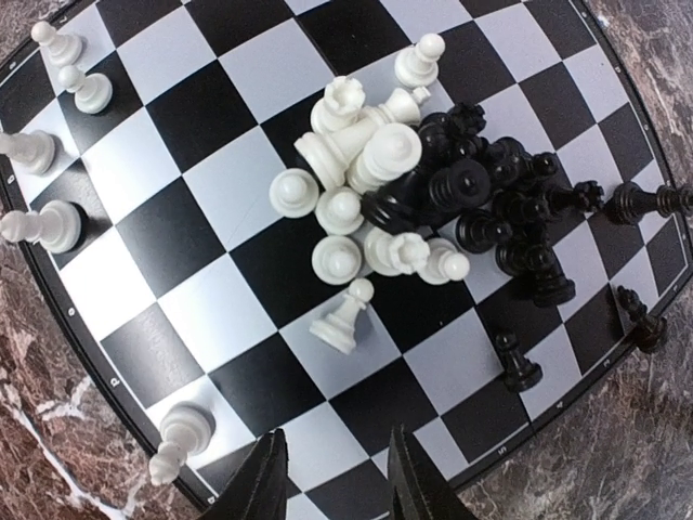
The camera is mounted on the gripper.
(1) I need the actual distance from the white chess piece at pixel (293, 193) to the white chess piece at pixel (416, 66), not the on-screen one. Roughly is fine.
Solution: Just about 6 cm.
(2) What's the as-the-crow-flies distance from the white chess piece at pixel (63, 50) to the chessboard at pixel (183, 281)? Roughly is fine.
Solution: It comes to 11 cm.
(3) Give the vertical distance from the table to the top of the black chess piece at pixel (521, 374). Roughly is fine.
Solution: It reaches 3 cm.
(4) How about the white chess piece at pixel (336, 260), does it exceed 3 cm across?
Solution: No
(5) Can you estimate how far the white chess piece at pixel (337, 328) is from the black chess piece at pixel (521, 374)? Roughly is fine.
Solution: ~7 cm
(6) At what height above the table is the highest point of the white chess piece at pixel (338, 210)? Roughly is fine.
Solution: Its top is 4 cm up.
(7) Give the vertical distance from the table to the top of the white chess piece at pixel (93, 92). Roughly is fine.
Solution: Its top is 4 cm up.
